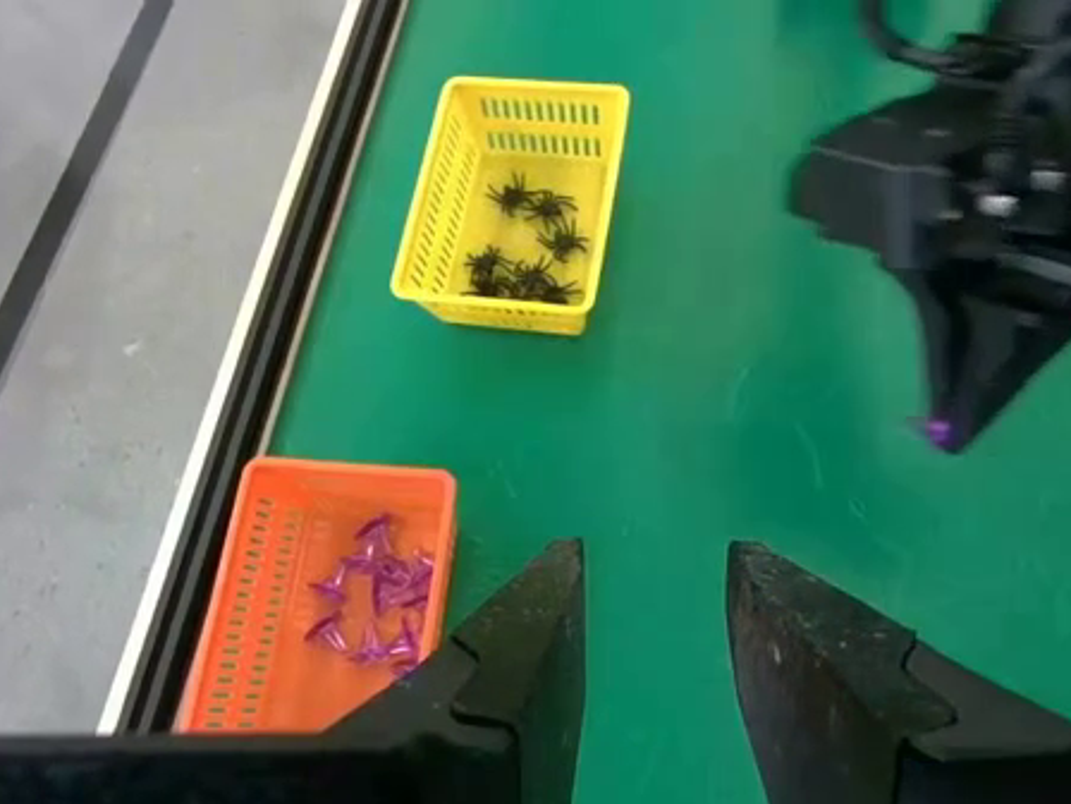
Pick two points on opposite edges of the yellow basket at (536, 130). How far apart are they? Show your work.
Actual size: about 11.7 cm
Edge pixels: (419, 184), (607, 217)
Size in pixels = sqrt((607 - 419)^2 + (217 - 184)^2) = 191 px
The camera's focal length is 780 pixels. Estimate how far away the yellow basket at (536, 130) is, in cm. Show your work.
Depth = focal length * actual size / size in pixels = 780 * 11.7 / 191 = 47.8 cm
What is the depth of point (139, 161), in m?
1.608
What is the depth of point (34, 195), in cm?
161.6
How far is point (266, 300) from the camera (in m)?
0.485
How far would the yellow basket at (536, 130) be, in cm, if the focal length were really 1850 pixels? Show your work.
Depth = focal length * actual size / size in pixels = 1850 * 11.7 / 191 = 113.3 cm
